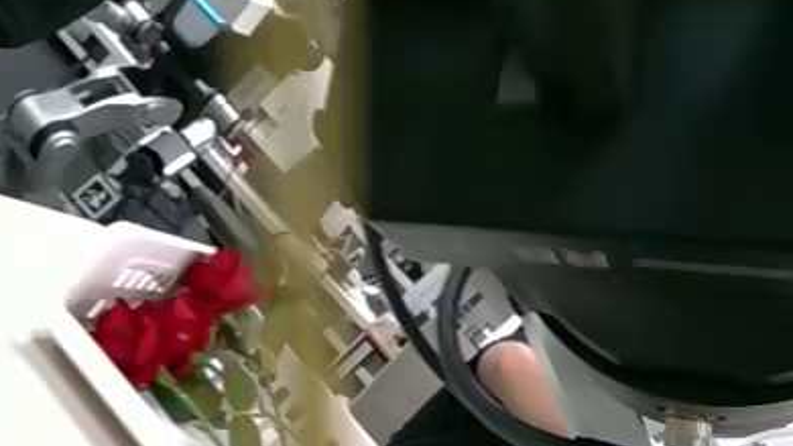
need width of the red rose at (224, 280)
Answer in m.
0.061m.

